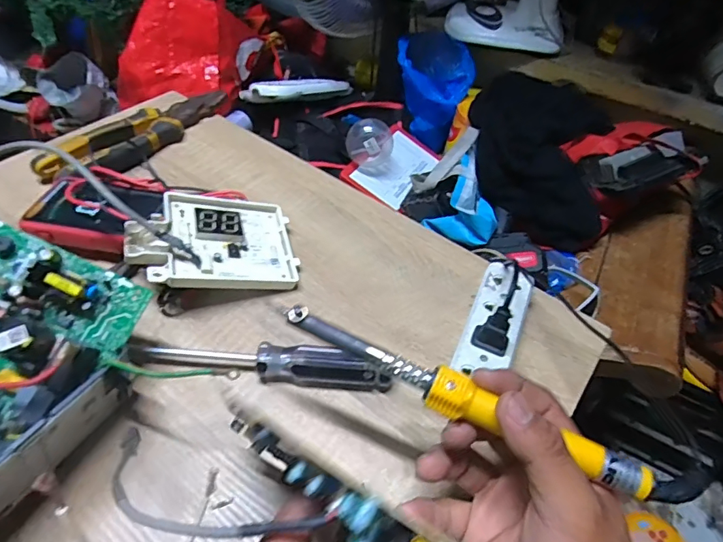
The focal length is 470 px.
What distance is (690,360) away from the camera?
88.7 cm

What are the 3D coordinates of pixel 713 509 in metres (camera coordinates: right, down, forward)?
(0.777, 0.528, 1.039)

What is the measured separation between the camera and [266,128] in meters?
1.12

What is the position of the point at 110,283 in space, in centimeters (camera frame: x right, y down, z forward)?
(-17.4, 0.8, 32.6)

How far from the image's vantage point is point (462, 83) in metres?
1.01

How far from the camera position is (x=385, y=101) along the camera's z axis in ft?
3.51

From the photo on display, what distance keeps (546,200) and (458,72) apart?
0.39 metres

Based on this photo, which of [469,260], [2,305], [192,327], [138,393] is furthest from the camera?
[469,260]

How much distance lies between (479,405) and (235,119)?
98.8 centimetres

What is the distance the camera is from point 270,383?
357 millimetres

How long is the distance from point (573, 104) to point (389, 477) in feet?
2.86

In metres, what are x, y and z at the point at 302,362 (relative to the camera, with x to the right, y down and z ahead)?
(-0.044, 0.068, 0.348)

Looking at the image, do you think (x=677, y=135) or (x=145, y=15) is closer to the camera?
(x=677, y=135)

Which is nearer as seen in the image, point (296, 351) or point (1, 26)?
point (296, 351)

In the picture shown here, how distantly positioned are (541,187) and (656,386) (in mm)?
349

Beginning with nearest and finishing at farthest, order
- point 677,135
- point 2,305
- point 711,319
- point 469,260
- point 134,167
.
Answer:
point 2,305, point 469,260, point 134,167, point 677,135, point 711,319

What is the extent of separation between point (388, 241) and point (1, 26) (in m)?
1.17

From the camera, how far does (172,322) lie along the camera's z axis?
1.265 ft

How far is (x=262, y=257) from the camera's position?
1.373 ft

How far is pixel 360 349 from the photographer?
0.894 ft

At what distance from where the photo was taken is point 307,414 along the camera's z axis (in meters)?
0.34

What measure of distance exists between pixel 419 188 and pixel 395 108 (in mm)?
302

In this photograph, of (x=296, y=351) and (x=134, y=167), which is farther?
(x=134, y=167)
